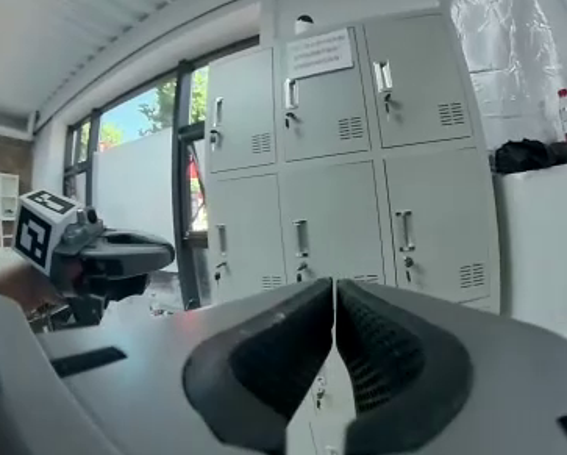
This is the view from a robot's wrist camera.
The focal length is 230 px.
direct distance the surface at x=200, y=27–the surface at x=294, y=89:
56.2 inches
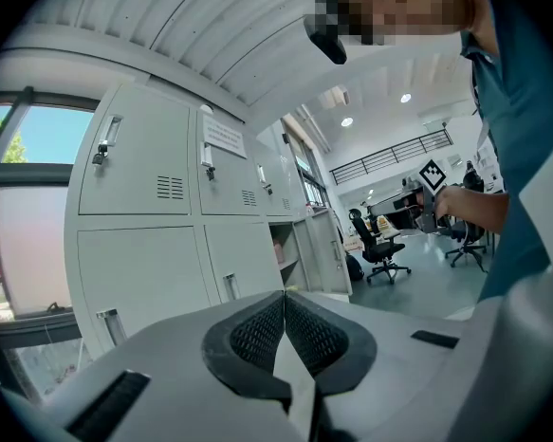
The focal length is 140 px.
direct distance the surface at x=263, y=244–the surface at x=294, y=197:
24.5 inches
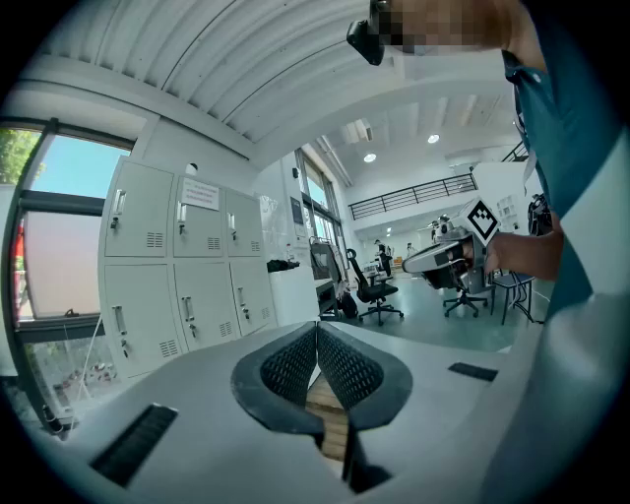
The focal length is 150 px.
direct distance the surface at x=337, y=272–the surface at x=337, y=282:
7.4 inches
